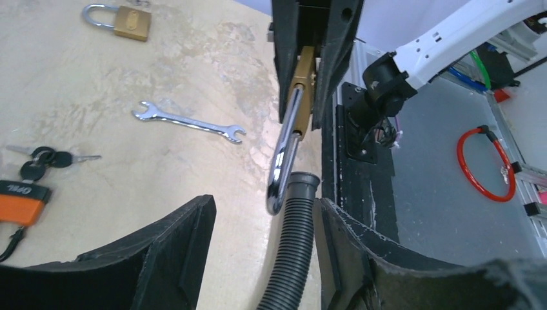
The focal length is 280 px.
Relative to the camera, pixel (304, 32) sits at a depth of 22.0 centimeters.
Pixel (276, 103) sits 53.6 centimeters from the camera.
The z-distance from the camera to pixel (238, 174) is 43.3 centimeters.
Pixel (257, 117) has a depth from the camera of 50.1 centimeters.
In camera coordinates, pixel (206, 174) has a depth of 41.3 centimeters.
